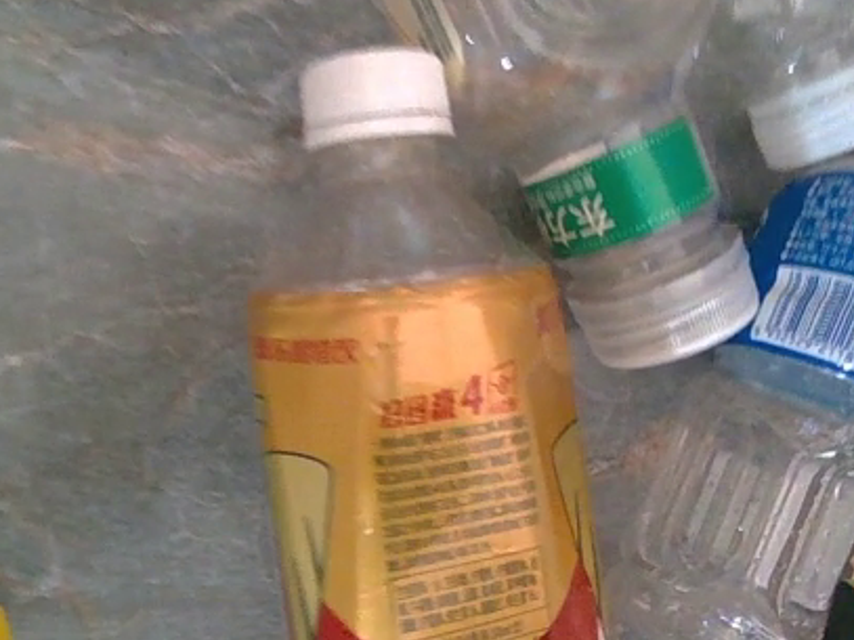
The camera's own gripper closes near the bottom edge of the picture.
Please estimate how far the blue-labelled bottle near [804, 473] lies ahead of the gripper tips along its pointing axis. 3 in.
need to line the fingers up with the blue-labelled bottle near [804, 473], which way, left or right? Right.
